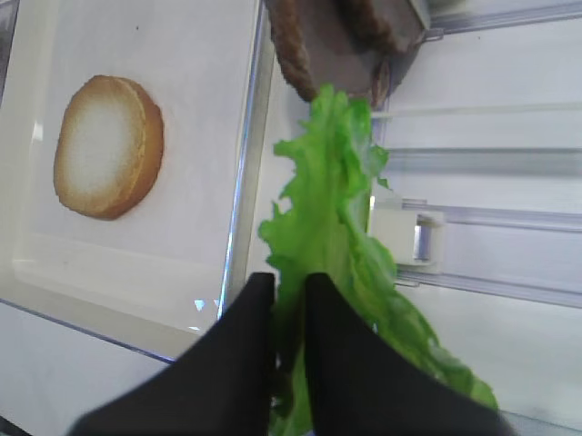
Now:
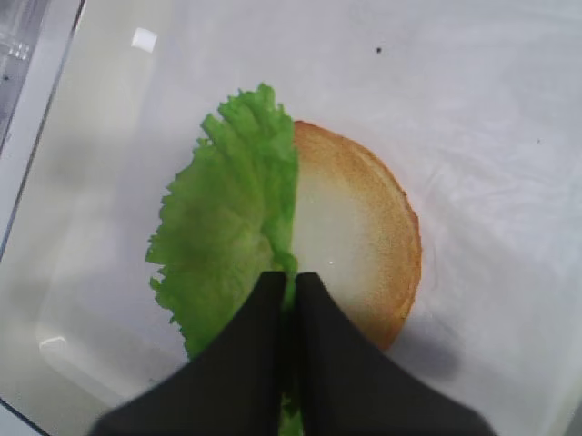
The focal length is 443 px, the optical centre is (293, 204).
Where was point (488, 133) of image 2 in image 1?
[187, 46]
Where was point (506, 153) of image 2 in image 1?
[195, 51]
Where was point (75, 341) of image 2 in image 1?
[30, 258]
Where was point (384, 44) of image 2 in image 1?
[139, 23]
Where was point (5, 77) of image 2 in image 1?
out of view
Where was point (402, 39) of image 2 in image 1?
[147, 18]
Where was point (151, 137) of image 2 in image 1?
[52, 123]
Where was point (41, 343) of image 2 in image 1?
[15, 268]
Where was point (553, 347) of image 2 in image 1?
[230, 141]
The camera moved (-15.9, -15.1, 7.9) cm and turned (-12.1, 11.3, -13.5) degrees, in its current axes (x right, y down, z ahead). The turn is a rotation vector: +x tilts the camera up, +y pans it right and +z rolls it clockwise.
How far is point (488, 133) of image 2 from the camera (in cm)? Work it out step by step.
Match in image 1: (187, 46)
Lens distortion: small
Corrected for the turn = (187, 46) rotated by (12.1, -11.3, 13.5) degrees = (131, -122)
Parallax in x = 131 − 488 = -357 px
Pixels from centre = 131 − 293 = -162 px
Depth = (focal length × move right − pixels from centre × move ahead) ÷ parallax = (443 × (-15.9) − (-162) × 7.9) ÷ (-357) = (-7043.7 − (-1279.8)) ÷ (-357) = -5763.9 ÷ (-357) = 16.1 cm
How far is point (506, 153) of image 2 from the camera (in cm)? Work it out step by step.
Match in image 1: (195, 51)
Lens distortion: small
Corrected for the turn = (195, 51) rotated by (12.1, -11.3, 13.5) degrees = (140, -112)
Parallax in x = 140 − 506 = -366 px
Pixels from centre = 140 − 293 = -153 px
Depth = (focal length × move right − pixels from centre × move ahead) ÷ parallax = (443 × (-15.9) − (-153) × 7.9) ÷ (-366) = (-7043.7 − (-1208.7)) ÷ (-366) = -5835 ÷ (-366) = 15.9 cm
